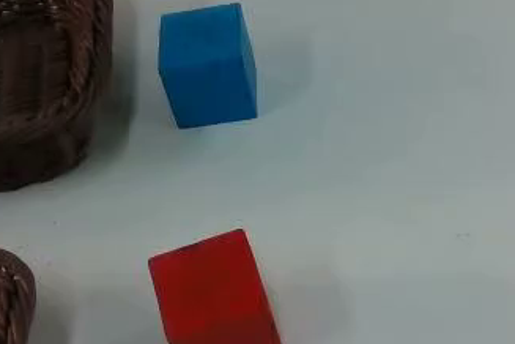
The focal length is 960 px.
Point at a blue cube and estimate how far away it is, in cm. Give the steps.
Location: (207, 65)
Edge pixels: (197, 10), (216, 123)
Size in the image = √((216 - 197)² + (123 - 10)²) = 115 px
Real size ≈ 6.7 cm
Depth = focal length × real size / size in the image = 960 × 6.7 / 115 = 55.9 cm
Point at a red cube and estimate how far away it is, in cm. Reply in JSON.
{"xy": [216, 308], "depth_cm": 42.9}
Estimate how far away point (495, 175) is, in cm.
51.5
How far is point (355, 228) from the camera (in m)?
0.51
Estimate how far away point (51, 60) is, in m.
0.62
